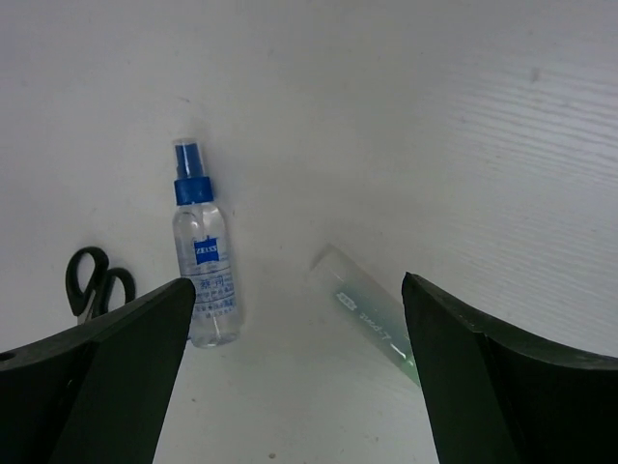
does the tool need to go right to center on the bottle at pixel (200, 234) No
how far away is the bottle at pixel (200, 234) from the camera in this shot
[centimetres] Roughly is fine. 23cm
